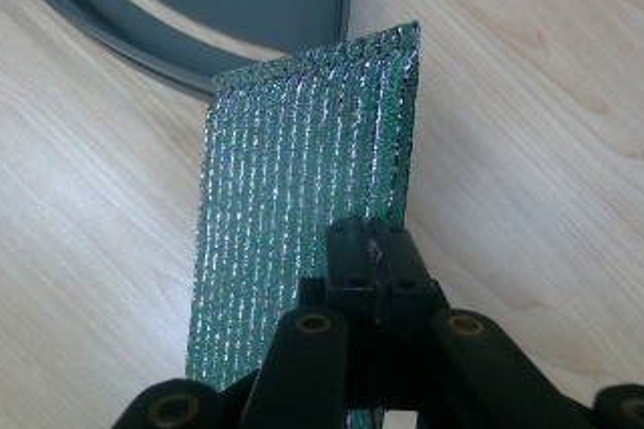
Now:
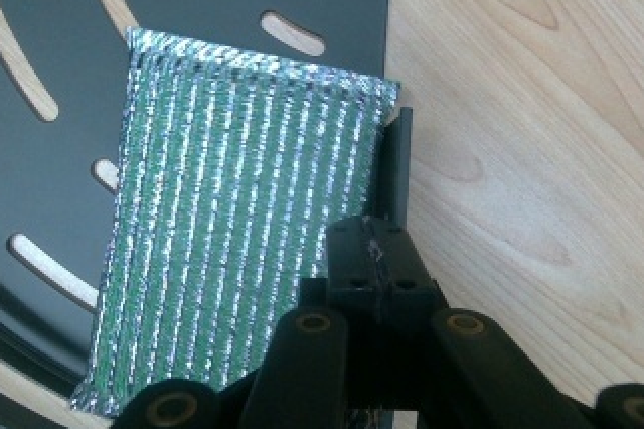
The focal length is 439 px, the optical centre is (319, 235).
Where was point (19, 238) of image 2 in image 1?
out of view
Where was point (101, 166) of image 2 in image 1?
out of view
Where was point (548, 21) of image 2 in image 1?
out of view
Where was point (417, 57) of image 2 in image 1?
out of view
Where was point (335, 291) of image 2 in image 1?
on the gripper
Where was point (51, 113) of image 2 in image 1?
out of view
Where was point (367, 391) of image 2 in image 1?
on the gripper
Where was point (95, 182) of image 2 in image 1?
out of view
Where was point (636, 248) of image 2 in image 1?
out of view
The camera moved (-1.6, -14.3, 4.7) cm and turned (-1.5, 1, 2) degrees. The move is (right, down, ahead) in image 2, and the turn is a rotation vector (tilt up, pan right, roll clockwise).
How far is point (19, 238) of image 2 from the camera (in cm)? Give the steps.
In image 1: out of view, so can't triangulate
Depth by eye ≈ 15.6 cm
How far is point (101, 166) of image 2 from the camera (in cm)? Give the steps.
In image 1: out of view, so can't triangulate
Depth by eye ≈ 15.8 cm
